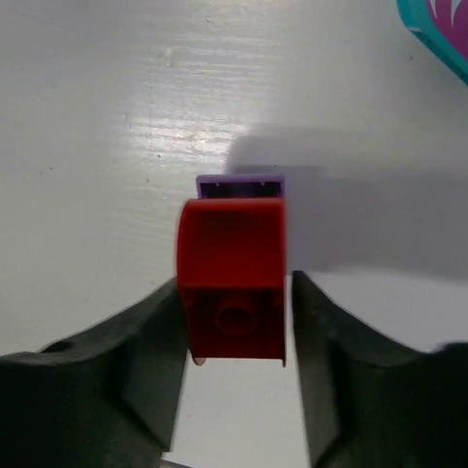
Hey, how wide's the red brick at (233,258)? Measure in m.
Approx. 0.034 metres.
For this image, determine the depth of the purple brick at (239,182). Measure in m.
Approx. 0.152 metres.
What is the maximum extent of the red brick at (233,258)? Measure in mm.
Approx. 58 millimetres.
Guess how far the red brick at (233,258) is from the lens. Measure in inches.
Approx. 5.0 inches.
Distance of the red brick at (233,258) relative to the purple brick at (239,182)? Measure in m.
Approx. 0.038 metres.
